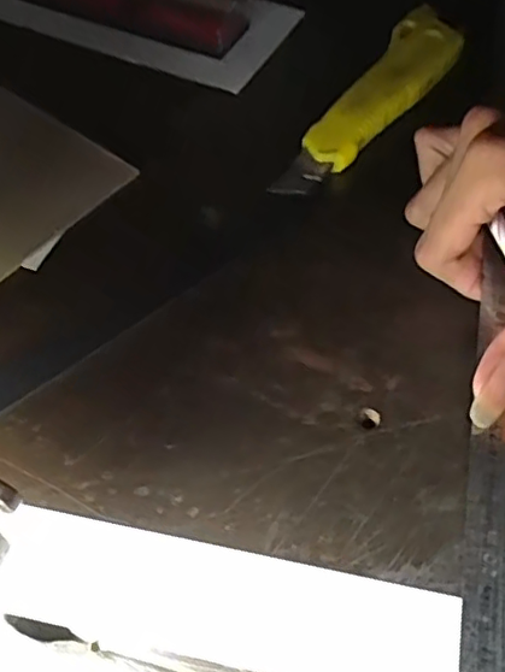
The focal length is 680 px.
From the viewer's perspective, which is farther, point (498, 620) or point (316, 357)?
point (316, 357)

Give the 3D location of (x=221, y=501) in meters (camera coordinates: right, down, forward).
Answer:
(-0.012, 0.062, 0.252)

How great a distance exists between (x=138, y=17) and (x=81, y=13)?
0.038 m

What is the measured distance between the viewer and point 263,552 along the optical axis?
239 millimetres

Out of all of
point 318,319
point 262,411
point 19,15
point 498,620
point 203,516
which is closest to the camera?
point 498,620

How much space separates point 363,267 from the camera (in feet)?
1.064

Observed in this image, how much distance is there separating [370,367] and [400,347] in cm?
1.7

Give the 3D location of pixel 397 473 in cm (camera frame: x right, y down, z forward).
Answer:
(5.5, 5.2, 25.8)

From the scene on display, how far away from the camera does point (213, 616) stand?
22.9 cm

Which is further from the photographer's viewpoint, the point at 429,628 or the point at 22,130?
the point at 22,130

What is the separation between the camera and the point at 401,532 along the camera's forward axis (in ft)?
0.803

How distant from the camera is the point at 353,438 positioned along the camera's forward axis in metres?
0.267

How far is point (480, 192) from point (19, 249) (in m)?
0.213

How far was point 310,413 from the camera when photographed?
274 millimetres

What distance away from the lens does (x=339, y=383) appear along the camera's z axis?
28.2cm

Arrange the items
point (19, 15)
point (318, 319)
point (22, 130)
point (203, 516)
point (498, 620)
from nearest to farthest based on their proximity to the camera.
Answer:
point (498, 620), point (203, 516), point (318, 319), point (22, 130), point (19, 15)

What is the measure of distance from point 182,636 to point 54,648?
0.143ft

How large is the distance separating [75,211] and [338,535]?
0.676ft

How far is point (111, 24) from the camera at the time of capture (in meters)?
0.435

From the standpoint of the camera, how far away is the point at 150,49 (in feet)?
1.387

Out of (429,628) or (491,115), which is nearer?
(429,628)

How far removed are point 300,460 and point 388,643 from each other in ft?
0.235

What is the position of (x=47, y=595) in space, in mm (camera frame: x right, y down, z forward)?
(-71, 90, 233)
